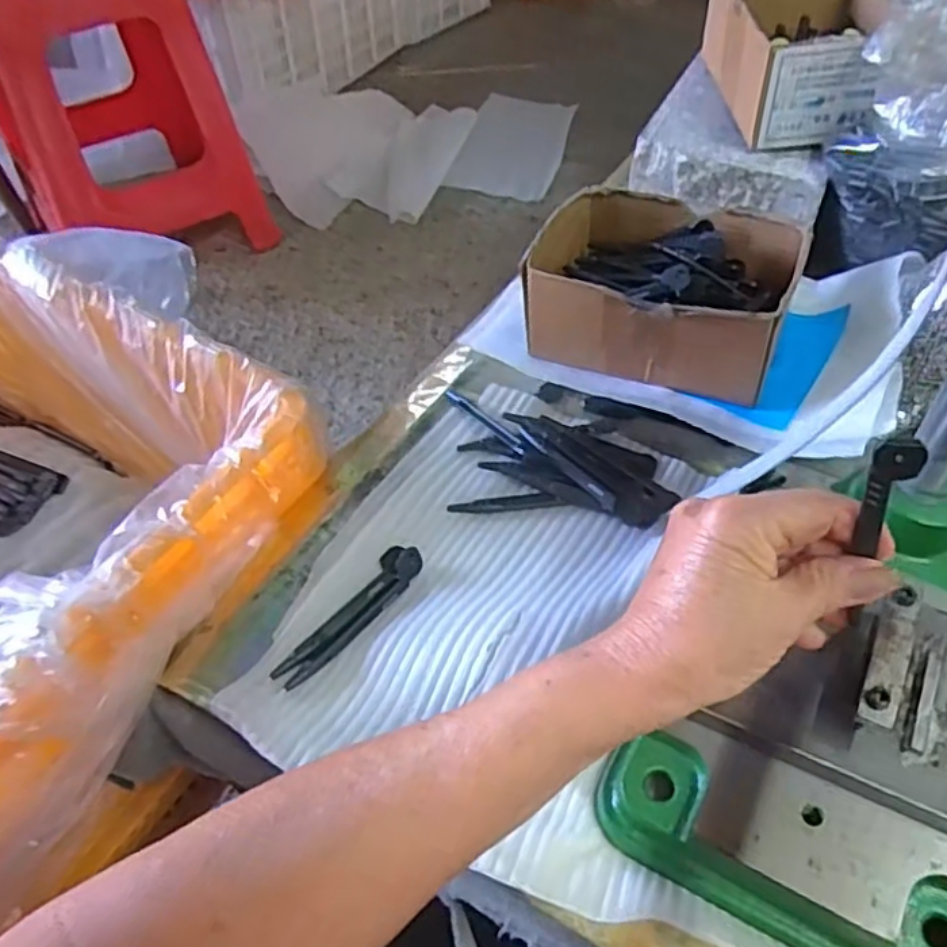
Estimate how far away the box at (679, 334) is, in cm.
52.8
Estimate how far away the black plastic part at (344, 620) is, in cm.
41.9
